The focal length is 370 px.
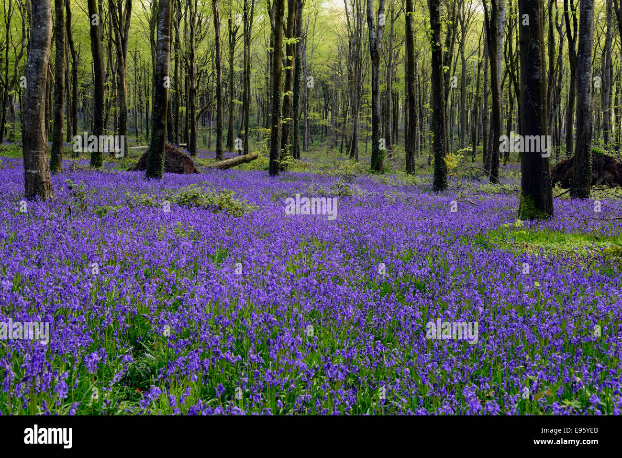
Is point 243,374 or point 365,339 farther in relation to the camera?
point 365,339

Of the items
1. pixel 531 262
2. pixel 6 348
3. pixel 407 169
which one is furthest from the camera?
pixel 407 169

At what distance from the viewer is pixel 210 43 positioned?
38250 millimetres

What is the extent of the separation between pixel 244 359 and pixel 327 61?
5673 centimetres

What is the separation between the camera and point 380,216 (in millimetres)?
8273

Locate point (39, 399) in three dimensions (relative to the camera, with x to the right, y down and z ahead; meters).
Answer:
(-1.47, 0.92, 1.99)

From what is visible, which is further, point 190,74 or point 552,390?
point 190,74

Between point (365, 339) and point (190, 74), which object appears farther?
point (190, 74)

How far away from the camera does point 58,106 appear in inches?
467

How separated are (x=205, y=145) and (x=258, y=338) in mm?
55768

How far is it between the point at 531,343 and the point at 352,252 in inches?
117

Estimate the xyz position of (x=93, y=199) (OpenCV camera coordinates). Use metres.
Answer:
(-4.55, -0.62, 7.68)

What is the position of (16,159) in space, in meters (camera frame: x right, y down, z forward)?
(-13.72, -3.24, 17.12)

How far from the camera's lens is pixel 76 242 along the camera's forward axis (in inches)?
181

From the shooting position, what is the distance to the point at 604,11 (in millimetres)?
29203

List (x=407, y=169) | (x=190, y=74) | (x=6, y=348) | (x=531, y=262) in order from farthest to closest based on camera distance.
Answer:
(x=190, y=74)
(x=407, y=169)
(x=531, y=262)
(x=6, y=348)

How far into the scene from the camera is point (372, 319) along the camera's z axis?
3.37m

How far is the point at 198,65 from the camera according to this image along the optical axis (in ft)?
106

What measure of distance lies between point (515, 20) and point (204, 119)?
51.7 m

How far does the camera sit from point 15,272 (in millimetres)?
3453

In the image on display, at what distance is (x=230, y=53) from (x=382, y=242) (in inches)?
1026

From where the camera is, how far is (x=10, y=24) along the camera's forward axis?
2633 cm

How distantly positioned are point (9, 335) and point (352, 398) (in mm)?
2301
